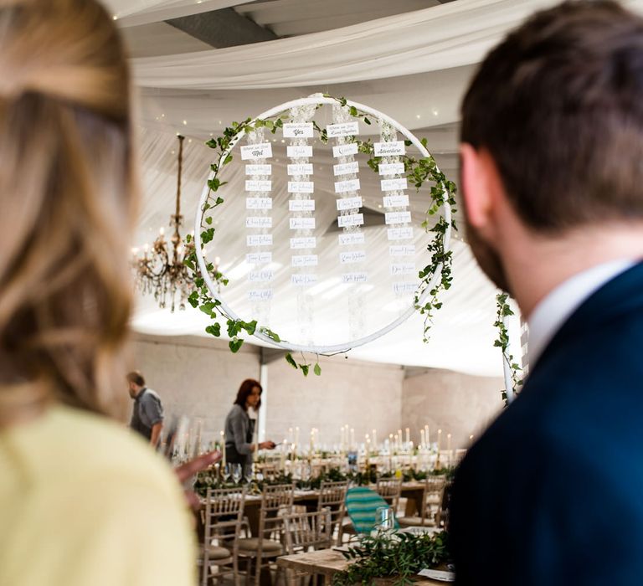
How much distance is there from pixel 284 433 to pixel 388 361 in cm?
265

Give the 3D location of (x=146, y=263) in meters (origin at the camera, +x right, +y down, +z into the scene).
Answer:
(-1.71, -0.29, 7.99)

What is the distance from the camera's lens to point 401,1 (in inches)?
193

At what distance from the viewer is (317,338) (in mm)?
11977

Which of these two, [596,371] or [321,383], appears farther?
[321,383]

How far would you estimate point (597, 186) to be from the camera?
801 mm

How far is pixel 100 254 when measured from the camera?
0.58 metres

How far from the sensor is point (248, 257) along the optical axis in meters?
3.29

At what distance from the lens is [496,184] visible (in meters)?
0.87

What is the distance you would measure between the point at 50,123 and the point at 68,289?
0.39 feet

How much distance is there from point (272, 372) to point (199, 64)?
12.3 metres

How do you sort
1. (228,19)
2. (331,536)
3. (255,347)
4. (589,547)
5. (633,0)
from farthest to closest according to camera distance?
(255,347) > (331,536) > (228,19) > (633,0) > (589,547)

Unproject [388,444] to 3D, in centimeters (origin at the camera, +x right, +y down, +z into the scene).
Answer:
(103, 234, 1256)

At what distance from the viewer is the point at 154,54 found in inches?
213

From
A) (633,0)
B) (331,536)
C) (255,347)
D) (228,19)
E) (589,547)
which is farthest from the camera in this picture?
(255,347)

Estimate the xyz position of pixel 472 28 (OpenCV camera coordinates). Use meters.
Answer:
(0.63, -1.10, 3.39)

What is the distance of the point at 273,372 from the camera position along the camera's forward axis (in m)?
16.2

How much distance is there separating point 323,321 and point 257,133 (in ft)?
26.3

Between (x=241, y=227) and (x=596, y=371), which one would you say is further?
(x=241, y=227)

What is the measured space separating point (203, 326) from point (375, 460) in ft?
10.2

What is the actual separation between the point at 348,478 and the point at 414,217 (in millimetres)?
3214

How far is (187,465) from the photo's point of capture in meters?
1.07

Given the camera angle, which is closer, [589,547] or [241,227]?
[589,547]
